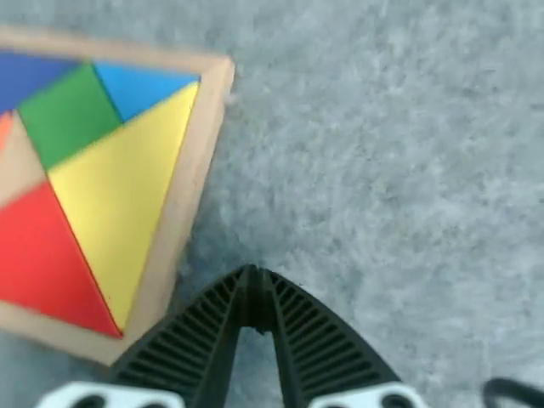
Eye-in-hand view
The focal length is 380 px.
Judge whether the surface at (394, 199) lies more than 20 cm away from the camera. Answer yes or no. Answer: no
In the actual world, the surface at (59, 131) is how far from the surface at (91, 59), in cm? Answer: Straight line: 3 cm.
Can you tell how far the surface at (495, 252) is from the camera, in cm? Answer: Estimated at 13 cm.
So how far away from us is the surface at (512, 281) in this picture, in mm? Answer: Its depth is about 124 mm.
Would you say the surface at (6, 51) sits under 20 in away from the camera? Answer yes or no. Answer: yes
